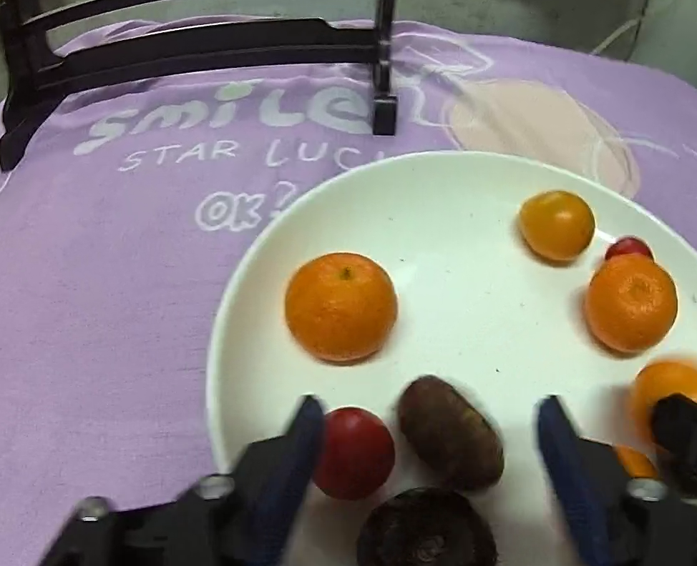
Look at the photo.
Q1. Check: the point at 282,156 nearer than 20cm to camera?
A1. no

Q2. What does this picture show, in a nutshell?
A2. It shows a gripper reaching over a white plate of assorted produce on a purple printed cloth.

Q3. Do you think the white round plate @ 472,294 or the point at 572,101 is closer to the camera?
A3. the white round plate @ 472,294

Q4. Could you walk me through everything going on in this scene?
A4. A white round plate holding orange fruits, small red round items and some dark brown pieces sits on a purple cloth printed with white lettering. Dark gripper fingers reach in from the bottom of the view. A black rack-like frame stands on the cloth behind the plate.

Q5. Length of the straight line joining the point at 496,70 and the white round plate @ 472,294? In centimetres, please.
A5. 26.5cm

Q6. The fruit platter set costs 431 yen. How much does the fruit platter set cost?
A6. The fruit platter set costs 431 yen.

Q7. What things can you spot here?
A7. Plate, orange and red produce, dark brown items, purple cloth, black frame, gripper fingers

